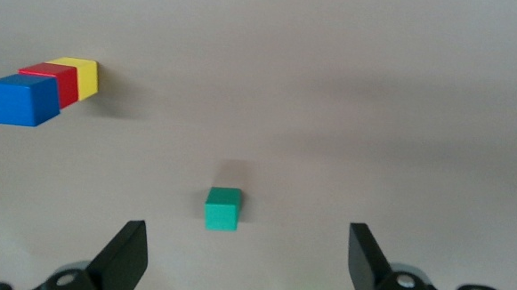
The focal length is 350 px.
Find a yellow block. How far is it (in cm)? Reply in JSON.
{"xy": [87, 68], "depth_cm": 49.4}
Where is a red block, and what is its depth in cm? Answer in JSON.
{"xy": [65, 74], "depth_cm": 44.5}
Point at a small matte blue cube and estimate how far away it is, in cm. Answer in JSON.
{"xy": [21, 100], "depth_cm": 38.3}
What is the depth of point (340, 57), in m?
0.503
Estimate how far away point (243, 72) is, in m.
0.516
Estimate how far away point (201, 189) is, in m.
0.580
